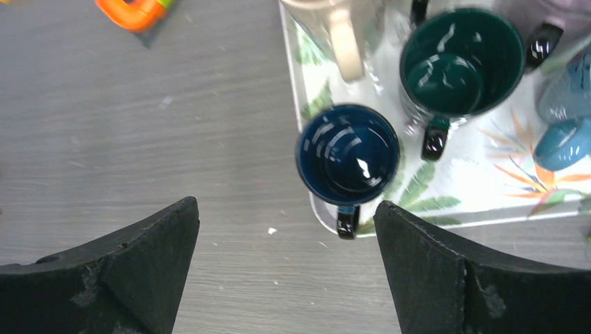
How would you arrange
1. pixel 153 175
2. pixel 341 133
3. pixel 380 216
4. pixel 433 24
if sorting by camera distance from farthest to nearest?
pixel 153 175 > pixel 341 133 > pixel 433 24 > pixel 380 216

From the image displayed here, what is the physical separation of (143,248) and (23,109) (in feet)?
2.041

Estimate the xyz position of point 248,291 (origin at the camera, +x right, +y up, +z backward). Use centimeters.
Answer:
(-5.4, -15.1, -37.5)

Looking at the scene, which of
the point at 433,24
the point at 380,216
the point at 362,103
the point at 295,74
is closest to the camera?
the point at 380,216

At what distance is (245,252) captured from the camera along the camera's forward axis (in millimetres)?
379

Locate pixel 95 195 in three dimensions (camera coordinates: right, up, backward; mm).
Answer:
(-305, -38, -463)

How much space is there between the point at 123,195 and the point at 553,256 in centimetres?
52.6

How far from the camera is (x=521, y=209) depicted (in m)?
0.284

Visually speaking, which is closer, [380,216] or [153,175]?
[380,216]

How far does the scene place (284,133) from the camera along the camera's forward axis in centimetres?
37.2

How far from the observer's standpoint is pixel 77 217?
472mm

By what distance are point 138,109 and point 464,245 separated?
468 mm

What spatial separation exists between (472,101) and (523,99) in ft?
0.152

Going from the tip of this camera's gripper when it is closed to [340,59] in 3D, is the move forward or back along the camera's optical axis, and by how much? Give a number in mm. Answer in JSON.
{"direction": "forward", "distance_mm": 78}

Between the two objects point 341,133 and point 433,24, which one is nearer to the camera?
point 433,24

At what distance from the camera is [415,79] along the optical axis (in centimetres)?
30.5

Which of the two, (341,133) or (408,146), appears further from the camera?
(408,146)

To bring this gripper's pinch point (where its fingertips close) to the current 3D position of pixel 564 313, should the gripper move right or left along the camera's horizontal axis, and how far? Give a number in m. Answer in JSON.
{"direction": "right", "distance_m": 0.049}

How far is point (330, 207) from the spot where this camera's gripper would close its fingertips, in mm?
203

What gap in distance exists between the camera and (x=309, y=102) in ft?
1.177

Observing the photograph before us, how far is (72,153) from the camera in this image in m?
0.484

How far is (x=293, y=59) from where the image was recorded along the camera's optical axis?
0.364 metres

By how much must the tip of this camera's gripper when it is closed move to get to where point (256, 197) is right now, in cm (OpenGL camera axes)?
(-4.2, -1.6, -23.0)

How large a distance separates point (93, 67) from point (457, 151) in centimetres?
53.7

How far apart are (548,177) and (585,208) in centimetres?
3.6

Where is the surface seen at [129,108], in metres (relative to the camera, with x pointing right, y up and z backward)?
(-0.245, 0.093, -0.451)

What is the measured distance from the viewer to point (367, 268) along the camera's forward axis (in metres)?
0.333
